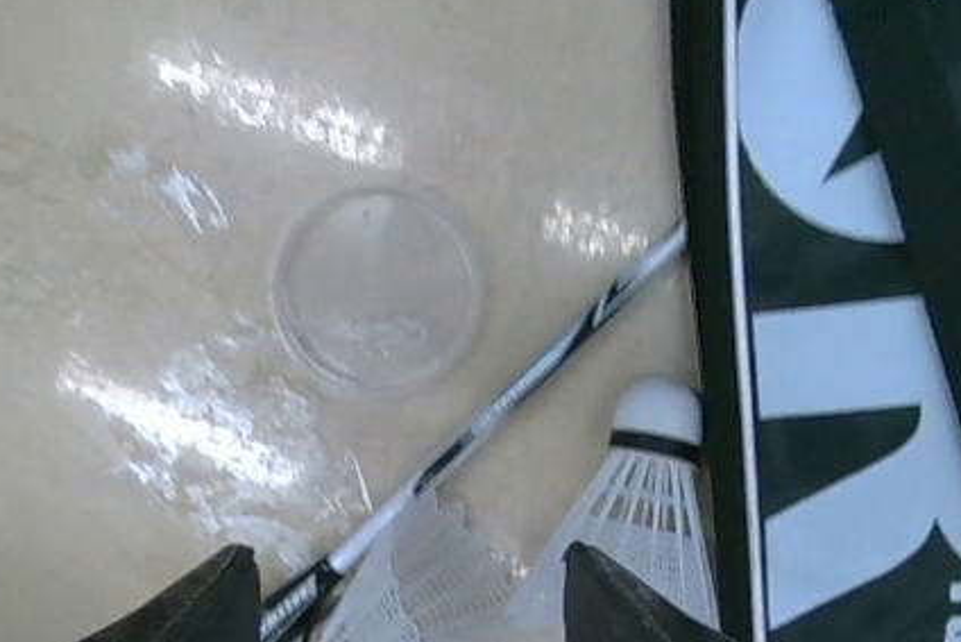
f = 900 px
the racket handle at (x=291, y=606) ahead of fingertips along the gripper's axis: 6 centimetres
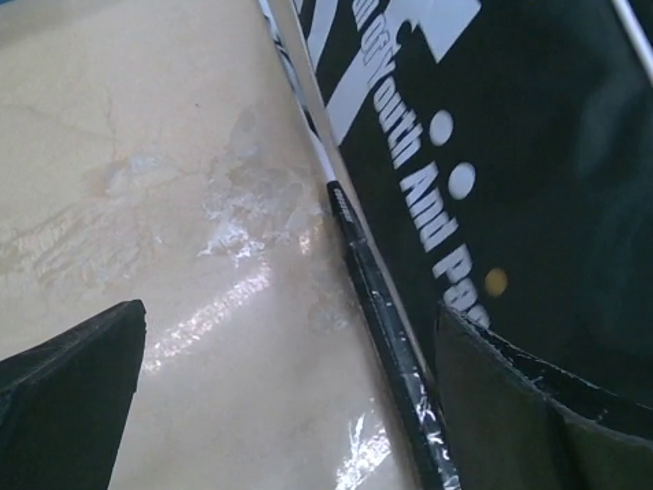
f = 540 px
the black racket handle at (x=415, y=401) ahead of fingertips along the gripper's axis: 5 centimetres
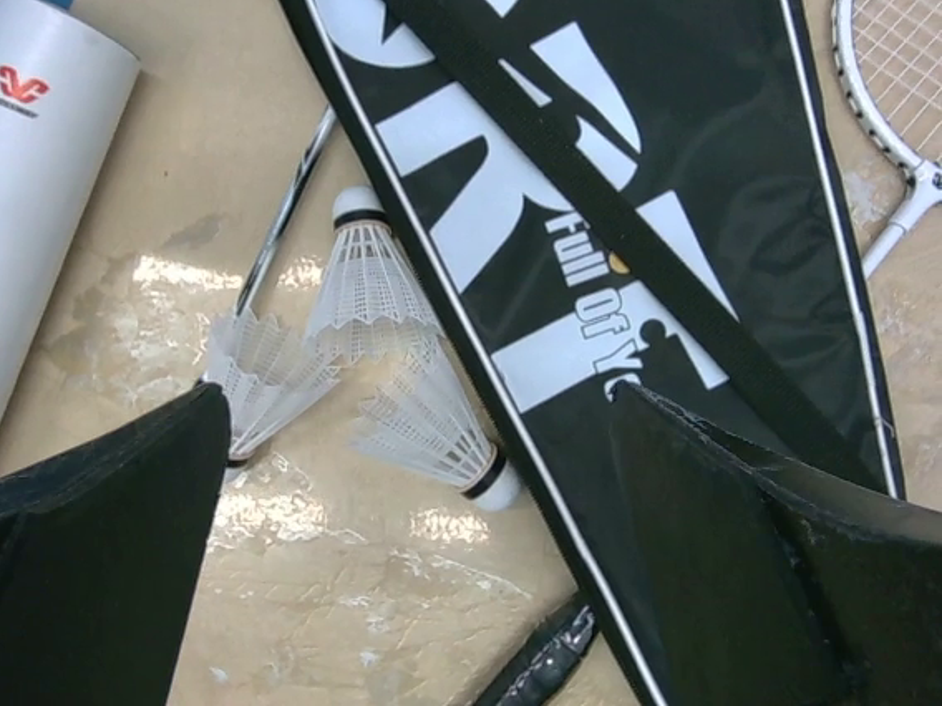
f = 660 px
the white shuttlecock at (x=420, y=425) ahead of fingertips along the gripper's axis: 5 centimetres
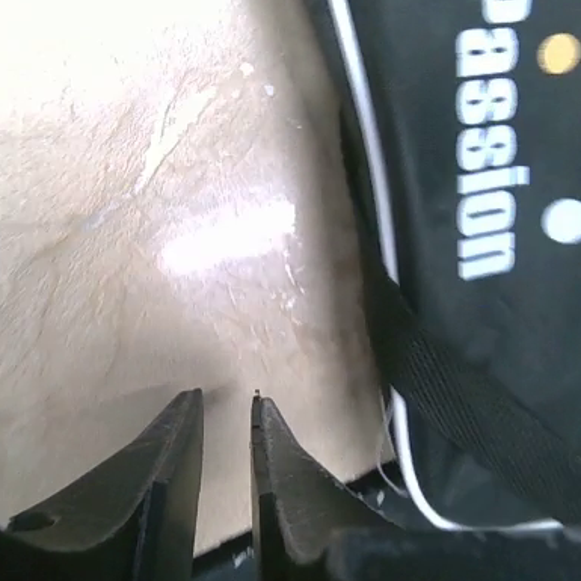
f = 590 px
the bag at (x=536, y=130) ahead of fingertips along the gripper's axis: 4 centimetres
